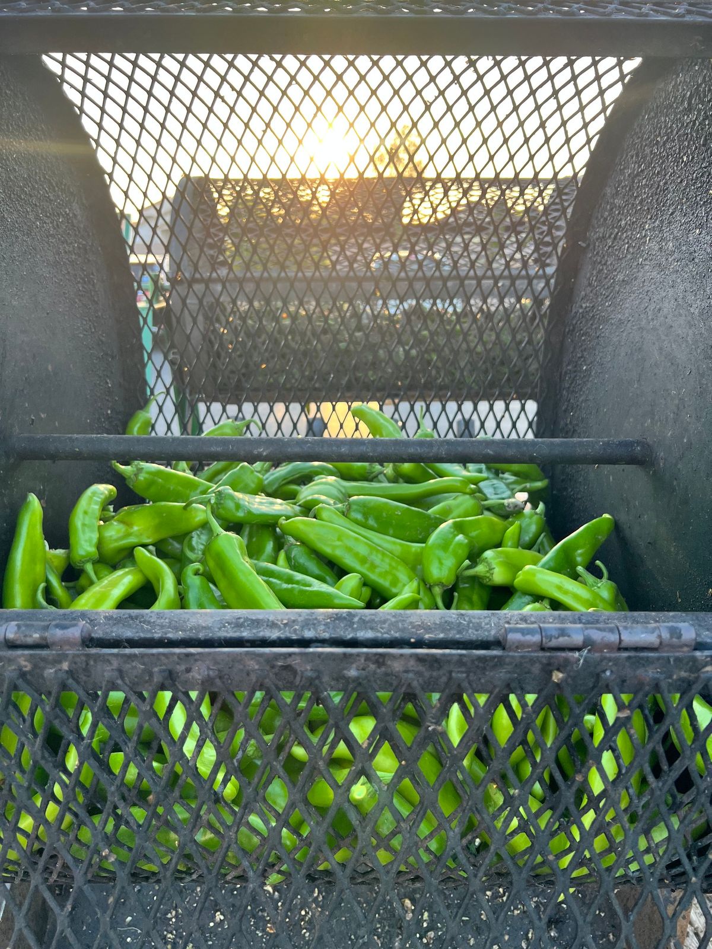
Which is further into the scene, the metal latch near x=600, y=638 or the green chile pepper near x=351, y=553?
The green chile pepper.

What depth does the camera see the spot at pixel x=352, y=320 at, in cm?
Around 171.1 centimetres.

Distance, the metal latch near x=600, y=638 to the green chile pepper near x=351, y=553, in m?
Around 0.447 metres.

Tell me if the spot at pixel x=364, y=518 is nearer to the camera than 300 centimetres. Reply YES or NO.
YES.

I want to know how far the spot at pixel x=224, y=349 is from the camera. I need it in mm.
Around 1683 millimetres.

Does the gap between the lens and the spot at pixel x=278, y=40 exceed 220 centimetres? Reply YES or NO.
NO.

